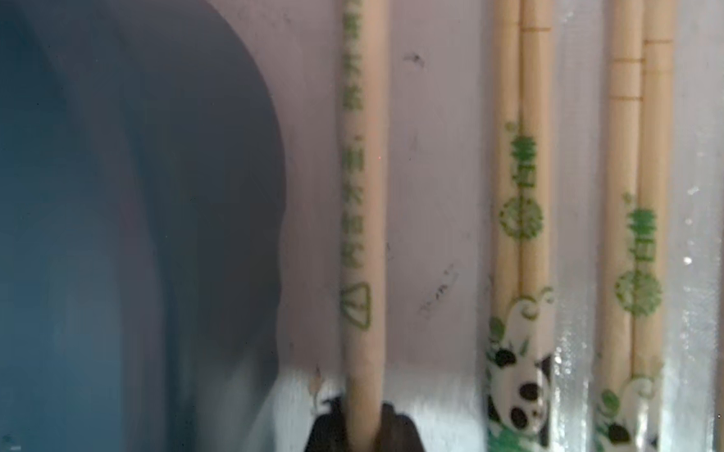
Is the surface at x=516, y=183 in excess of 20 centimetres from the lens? no
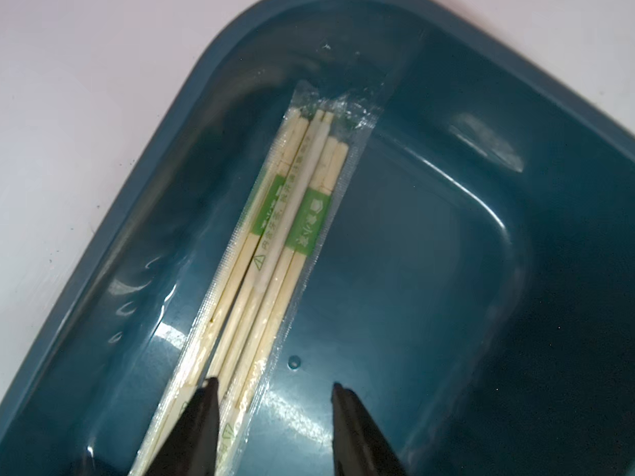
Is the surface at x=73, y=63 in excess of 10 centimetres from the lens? yes
